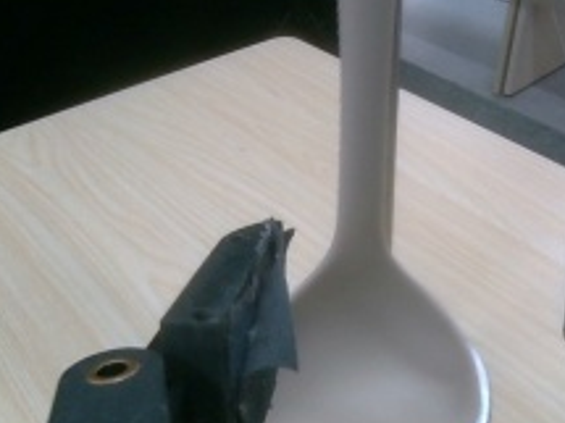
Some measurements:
1. camera distance: the point at (427, 80) less than the point at (229, 156)?
no
2. Where along the depth axis is the ladle at pixel (377, 353), counting from the camera?
21.0 centimeters, roughly.
3. Does the point at (416, 371) lie farther from the camera than the point at (1, 342)?
no
4. How much is the distance from the ladle at pixel (377, 353) to the point at (524, 345)?
The distance is about 20.3 centimeters.
5. In this photo, does the point at (524, 345) lie less than 24 centimeters from the point the shot was taken from?
no
6. What's the depth to the point at (332, 382)?
Estimated at 21.2 centimeters.
7. I need the actual distance from the point at (332, 382) to the point at (27, 264), not the on-screen one.
My estimate is 33.0 centimeters.
8. From the viewpoint of this shot, is the point at (27, 264) under 110 centimeters away?
yes
